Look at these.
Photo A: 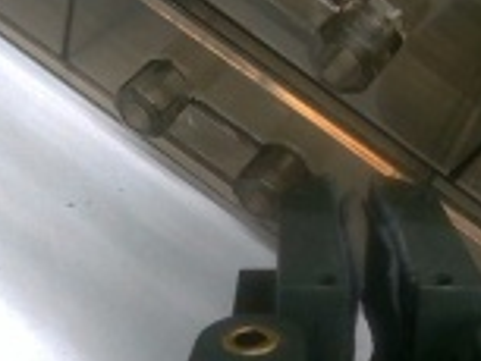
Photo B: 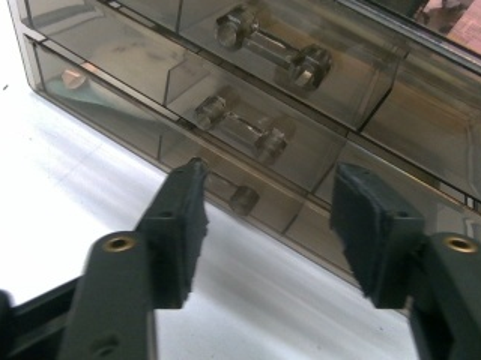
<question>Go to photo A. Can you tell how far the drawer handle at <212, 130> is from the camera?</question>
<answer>4.9 inches</answer>
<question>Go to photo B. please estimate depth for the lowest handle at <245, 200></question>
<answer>5.8 inches</answer>
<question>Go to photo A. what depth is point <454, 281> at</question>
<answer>2.9 inches</answer>
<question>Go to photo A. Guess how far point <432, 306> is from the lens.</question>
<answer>2.8 inches</answer>
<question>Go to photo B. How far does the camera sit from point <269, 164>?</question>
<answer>4.7 inches</answer>
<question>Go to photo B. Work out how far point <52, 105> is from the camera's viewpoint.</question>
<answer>6.8 inches</answer>
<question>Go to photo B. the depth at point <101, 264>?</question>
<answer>2.5 inches</answer>
